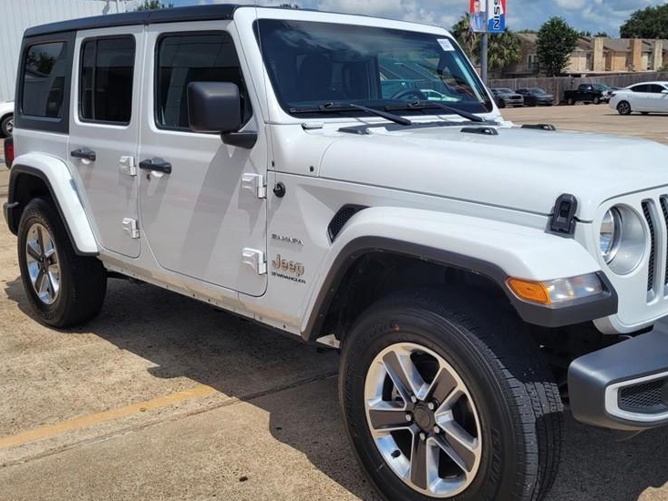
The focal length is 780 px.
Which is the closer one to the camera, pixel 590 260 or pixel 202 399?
pixel 590 260

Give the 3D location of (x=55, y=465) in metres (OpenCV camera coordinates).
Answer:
(-1.21, 0.94, 3.48)

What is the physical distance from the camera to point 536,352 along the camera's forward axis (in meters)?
2.59

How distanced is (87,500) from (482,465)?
162cm

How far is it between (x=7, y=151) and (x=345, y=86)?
3.07 m

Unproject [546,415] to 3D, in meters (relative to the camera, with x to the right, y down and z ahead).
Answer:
(0.68, 0.53, 2.47)

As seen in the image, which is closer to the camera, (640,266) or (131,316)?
(640,266)

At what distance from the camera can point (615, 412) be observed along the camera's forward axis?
236 cm

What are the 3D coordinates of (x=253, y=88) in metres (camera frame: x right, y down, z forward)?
(-0.35, -0.71, 3.46)

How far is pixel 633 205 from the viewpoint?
2608mm

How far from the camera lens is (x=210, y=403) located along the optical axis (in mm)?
4082

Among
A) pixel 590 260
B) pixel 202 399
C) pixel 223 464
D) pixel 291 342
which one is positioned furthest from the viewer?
pixel 291 342

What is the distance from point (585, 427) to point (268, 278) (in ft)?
5.58

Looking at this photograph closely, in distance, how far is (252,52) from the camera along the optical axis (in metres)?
3.50

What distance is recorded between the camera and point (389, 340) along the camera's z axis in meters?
2.79

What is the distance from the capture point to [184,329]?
5.26m

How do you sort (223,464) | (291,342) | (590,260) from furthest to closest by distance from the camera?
1. (291,342)
2. (223,464)
3. (590,260)

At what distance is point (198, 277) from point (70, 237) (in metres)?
1.25

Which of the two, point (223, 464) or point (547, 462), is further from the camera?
point (223, 464)

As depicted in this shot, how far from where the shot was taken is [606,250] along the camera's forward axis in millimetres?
2613

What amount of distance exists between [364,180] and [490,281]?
65cm

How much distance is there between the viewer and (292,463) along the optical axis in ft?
11.3

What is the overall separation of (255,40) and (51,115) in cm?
214
